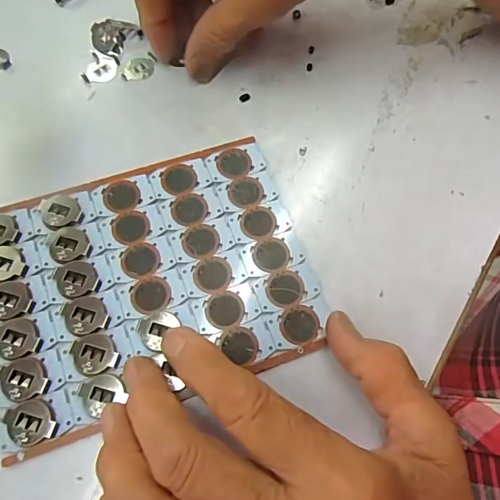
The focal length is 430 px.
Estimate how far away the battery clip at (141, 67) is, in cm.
24.8
